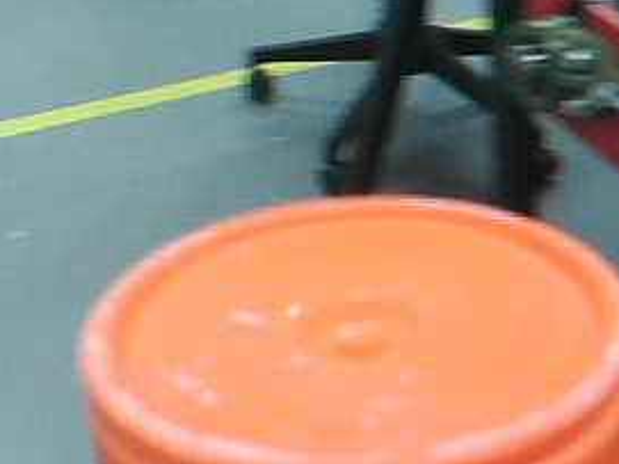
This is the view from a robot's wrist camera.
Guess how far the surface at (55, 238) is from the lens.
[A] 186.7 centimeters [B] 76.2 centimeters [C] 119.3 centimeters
[A] 186.7 centimeters

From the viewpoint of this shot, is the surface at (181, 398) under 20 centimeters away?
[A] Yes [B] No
[A] Yes

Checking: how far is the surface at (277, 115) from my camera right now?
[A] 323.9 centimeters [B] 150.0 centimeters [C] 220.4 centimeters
[C] 220.4 centimeters

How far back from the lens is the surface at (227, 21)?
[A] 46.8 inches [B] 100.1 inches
[B] 100.1 inches

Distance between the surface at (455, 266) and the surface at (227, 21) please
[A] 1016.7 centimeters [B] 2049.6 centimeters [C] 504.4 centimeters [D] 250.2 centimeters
[D] 250.2 centimeters

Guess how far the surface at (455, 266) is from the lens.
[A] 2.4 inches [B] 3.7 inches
[B] 3.7 inches

